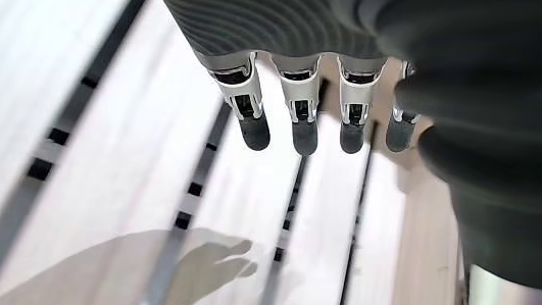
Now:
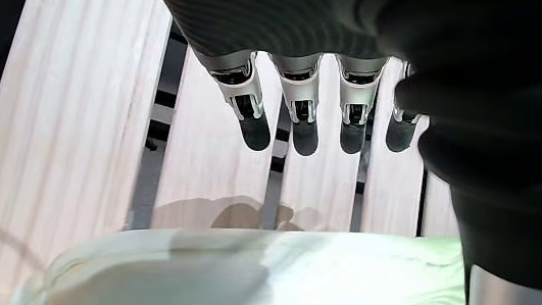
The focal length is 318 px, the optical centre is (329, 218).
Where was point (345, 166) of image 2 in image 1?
[253, 274]
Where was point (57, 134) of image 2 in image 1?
out of view
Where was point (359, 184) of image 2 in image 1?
[268, 293]
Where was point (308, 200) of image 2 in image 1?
out of view
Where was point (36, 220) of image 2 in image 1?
out of view
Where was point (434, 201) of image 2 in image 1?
out of view
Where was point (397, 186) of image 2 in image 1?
[312, 296]
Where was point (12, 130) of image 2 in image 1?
out of view
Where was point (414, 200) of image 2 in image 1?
out of view
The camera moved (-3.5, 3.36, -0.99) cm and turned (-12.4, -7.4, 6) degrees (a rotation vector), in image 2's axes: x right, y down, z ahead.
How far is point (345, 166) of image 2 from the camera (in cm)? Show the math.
In image 1: (253, 274)
Lens distortion: small
Corrected for the turn = (253, 274) rotated by (12.4, 7.4, -6) degrees = (299, 209)
Shift in x = 299 - 345 = -46 px
Pixels from centre = 299 - 329 = -30 px
Depth = (focal length * move right - pixels from centre * move ahead) / shift = (318 * (-3.5) - (-30) * (-0.99)) / (-46) = (-1113 - 29.7) / (-46) = -1142.7 / (-46) = 24.8 cm
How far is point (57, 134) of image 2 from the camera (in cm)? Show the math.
In image 1: out of view, so can't triangulate
Estimated depth ~ 16.5 cm
